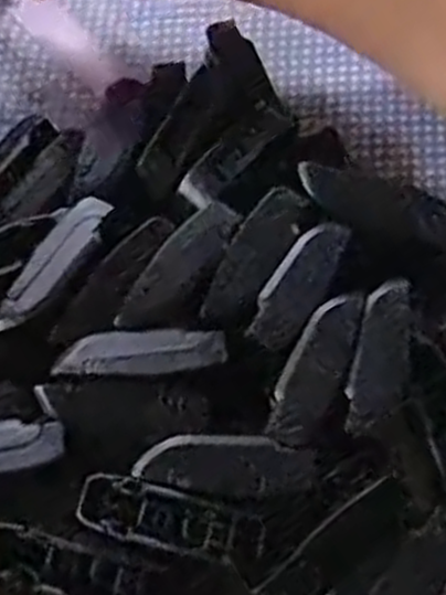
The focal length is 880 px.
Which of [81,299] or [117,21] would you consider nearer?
[81,299]

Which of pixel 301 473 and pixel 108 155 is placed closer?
pixel 301 473

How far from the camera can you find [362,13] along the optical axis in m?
0.311

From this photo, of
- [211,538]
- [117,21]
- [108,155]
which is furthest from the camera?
[117,21]

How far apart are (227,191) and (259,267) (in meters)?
0.031

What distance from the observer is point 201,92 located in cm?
32.0

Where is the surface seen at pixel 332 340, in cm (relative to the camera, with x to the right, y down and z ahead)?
(3.5, 1.3, 28.6)

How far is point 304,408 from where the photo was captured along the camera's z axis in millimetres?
279

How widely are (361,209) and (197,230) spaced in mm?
59

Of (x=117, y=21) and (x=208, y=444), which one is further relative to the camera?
(x=117, y=21)

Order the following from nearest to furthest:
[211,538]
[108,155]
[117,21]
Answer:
[211,538] < [108,155] < [117,21]

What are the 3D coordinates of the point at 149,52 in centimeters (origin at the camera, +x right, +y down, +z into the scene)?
(-3.1, -10.4, 36.2)

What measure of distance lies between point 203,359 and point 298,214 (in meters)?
0.061

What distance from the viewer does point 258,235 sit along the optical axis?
29.9 centimetres

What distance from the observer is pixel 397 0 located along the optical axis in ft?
1.015

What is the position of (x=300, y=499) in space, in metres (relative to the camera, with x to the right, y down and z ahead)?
(0.024, 0.060, 0.274)

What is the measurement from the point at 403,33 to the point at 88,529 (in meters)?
0.203

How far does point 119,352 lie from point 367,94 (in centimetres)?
15.6

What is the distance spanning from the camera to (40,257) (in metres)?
0.295

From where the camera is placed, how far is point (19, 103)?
1.163 feet

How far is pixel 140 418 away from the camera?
281 mm

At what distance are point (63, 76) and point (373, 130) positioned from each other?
0.130m

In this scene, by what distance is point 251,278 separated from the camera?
0.961ft
